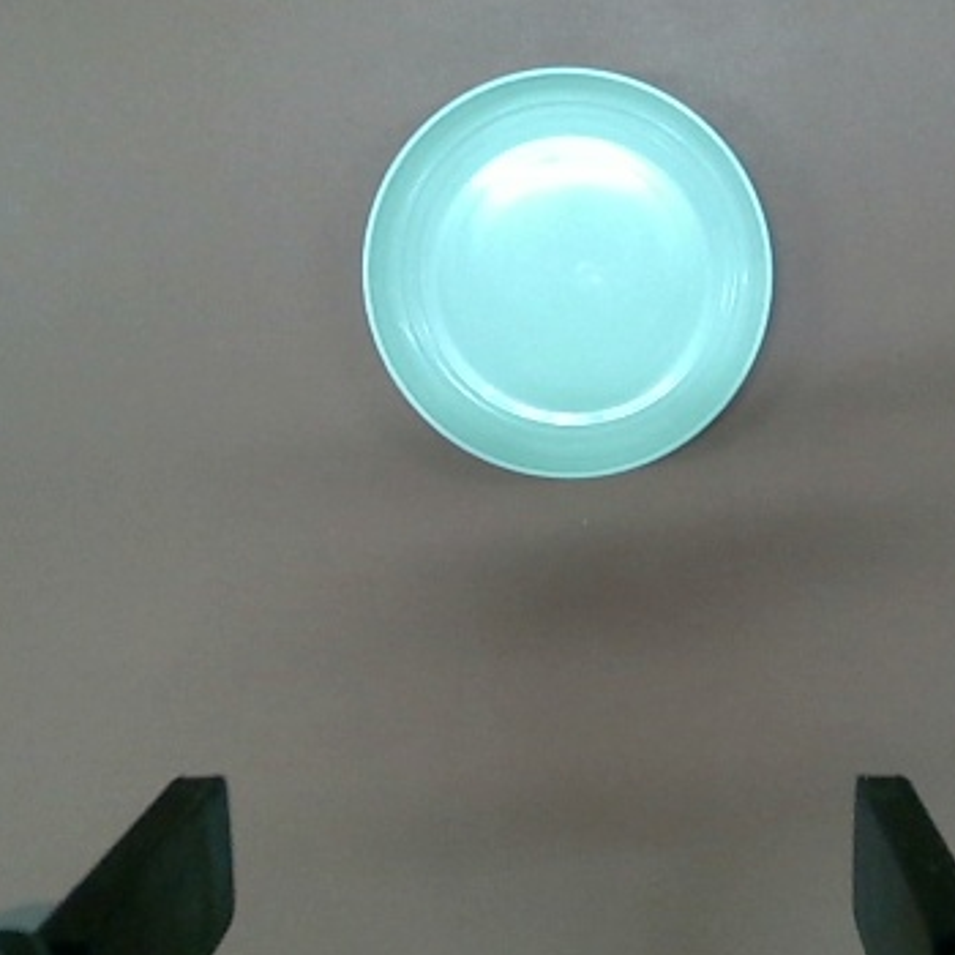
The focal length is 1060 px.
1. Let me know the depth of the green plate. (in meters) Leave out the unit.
0.525
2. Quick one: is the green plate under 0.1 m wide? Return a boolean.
False
